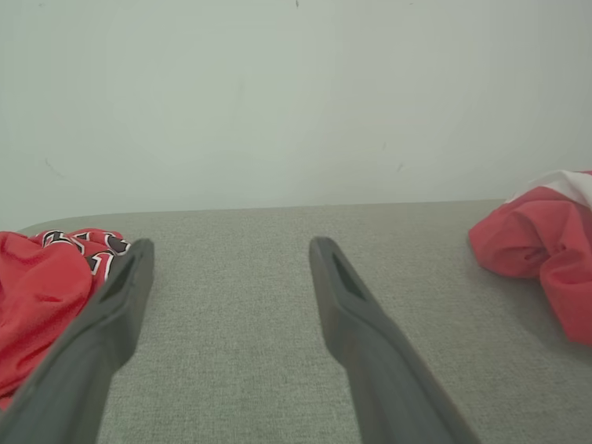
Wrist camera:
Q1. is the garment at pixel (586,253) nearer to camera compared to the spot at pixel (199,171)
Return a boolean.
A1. True

